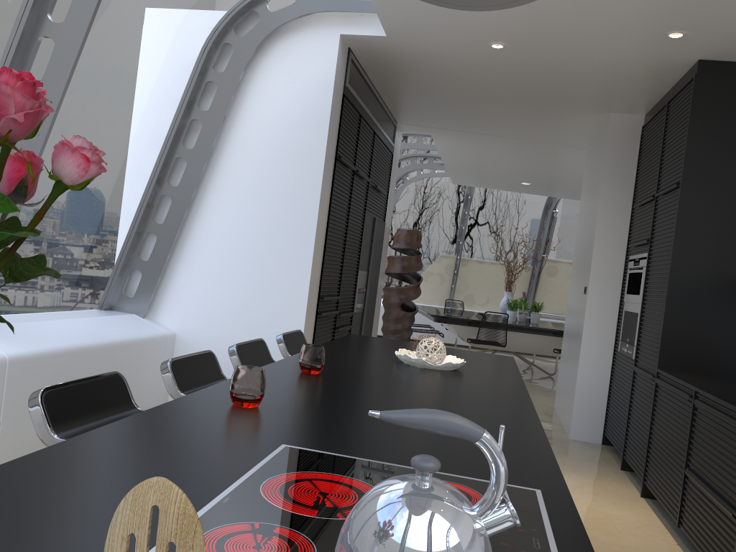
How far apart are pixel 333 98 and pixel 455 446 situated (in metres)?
3.43

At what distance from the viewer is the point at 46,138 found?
309 centimetres

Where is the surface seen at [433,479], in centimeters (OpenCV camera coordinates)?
(9, 28, 89)

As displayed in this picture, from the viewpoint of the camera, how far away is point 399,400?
208cm

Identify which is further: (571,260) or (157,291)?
(571,260)

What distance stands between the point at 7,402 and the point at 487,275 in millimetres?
10297

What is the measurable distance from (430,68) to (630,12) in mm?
1728

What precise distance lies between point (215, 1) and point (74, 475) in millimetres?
3947

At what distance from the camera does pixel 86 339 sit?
3.79 m

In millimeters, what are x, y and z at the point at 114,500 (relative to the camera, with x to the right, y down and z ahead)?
(-401, 355, 1008)

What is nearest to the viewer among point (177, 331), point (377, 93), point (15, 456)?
point (15, 456)

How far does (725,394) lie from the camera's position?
10.8 feet

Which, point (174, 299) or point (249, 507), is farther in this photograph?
point (174, 299)

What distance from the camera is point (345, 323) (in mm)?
5747

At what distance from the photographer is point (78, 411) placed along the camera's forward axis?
176 centimetres

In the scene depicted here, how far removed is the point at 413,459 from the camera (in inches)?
34.5

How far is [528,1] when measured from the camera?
150 cm

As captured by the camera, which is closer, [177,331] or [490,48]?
[490,48]

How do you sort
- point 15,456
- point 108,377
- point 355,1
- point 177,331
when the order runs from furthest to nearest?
1. point 177,331
2. point 355,1
3. point 15,456
4. point 108,377

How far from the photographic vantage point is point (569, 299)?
22.7ft

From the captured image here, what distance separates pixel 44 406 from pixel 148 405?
117 inches

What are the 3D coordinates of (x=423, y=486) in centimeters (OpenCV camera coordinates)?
(8, 28, 86)

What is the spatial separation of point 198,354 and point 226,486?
58.1 inches
